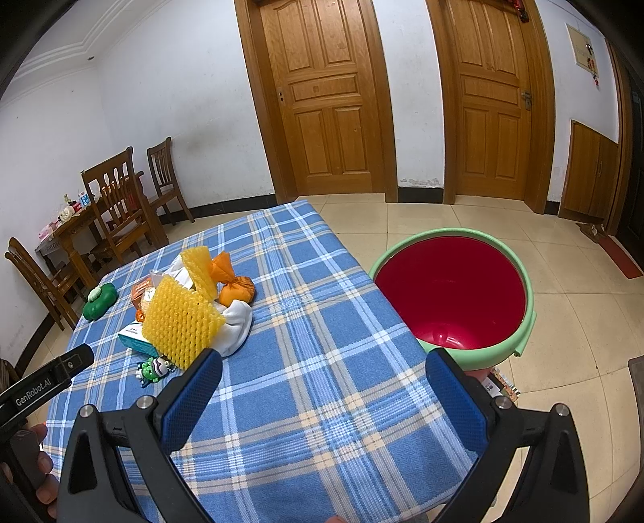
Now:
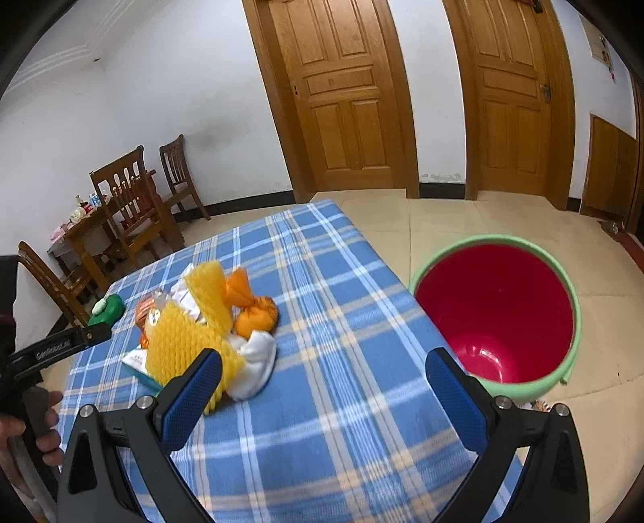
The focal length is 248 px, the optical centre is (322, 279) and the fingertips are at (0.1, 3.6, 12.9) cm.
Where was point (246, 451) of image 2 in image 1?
[224, 399]
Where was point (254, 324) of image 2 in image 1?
[235, 295]
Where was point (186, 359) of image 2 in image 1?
[178, 320]
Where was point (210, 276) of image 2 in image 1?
[201, 254]
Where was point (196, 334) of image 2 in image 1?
[188, 297]
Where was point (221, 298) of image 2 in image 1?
[208, 272]
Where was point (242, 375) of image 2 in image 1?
[223, 335]
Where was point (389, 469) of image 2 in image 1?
[343, 409]
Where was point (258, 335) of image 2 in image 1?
[238, 303]
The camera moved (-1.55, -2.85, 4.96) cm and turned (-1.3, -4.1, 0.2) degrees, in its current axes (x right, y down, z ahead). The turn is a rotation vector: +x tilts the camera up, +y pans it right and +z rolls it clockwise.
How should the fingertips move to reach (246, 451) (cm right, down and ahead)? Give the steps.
Match in image 1: (224, 399)
Lens distortion: too large to triangulate
Depth by eye ~ 15.1 cm
Right of the camera ~ -5.9 cm
Down from the camera ~ 13.3 cm
Offset = (right, down, depth) - fingertips = (-5.9, 13.3, 15.1) - (0.1, 3.6, 12.9) = (-6.0, 9.7, 2.2) cm
Between the fingers? no
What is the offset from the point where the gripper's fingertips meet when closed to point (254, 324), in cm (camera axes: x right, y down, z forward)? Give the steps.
Match in image 1: (235, 295)
Lens distortion: small
With the camera's turn undone = (235, 295) rotated by (1.3, 4.1, -0.2) degrees = (255, 289)
Shift in y = 289 - 324 = -35 px
Pixels from centre = 289 - 279 = 10 px
Depth = (focal length * move down - pixels from centre * move ahead) / shift = (248 * (-2.85) - 10 * 4.96) / (-35) = (-706.8 - 49.6) / (-35) = -756.4 / (-35) = 21.6 cm
Right of the camera ~ -6.1 cm
Down from the camera ~ 4.0 cm
Offset = (right, down, depth) - fingertips = (-6.1, 4.0, 21.6) - (0.1, 3.6, 12.9) = (-6.2, 0.4, 8.7) cm
Between the fingers? no
